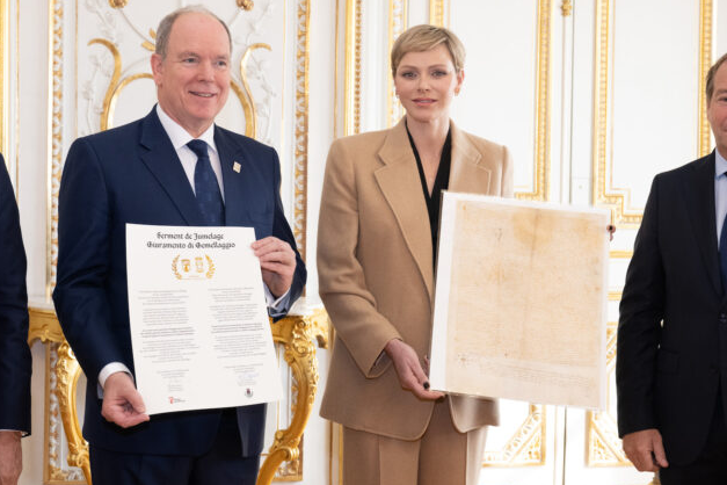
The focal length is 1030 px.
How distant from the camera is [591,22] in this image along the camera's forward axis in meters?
4.86

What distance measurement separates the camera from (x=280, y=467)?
419cm

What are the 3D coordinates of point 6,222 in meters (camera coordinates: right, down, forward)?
(-0.73, -0.04, 2.08)

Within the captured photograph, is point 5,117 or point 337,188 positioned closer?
point 337,188

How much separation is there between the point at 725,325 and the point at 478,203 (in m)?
0.62

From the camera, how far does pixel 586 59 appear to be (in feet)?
15.9

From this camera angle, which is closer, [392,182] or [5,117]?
[392,182]

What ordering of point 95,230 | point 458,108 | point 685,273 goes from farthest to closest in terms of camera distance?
point 458,108, point 685,273, point 95,230

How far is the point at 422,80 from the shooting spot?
2.41 m

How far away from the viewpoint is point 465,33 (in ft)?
15.6

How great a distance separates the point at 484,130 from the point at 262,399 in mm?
2965

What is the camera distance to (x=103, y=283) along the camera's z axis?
2044mm

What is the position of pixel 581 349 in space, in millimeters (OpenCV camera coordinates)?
(475, 234, 2274)

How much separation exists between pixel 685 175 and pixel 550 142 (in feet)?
7.71

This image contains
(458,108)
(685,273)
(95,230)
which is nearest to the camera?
(95,230)

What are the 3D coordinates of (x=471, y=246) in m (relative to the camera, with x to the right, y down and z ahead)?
(0.24, 0.01, 2.27)

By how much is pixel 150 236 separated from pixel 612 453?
3521mm

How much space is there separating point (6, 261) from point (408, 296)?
904 mm

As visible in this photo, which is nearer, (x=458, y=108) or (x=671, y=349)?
(x=671, y=349)

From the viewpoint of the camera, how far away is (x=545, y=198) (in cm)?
485

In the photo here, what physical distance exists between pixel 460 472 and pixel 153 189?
3.23 feet

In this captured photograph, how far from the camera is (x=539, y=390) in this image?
2253mm

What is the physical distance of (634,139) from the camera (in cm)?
491
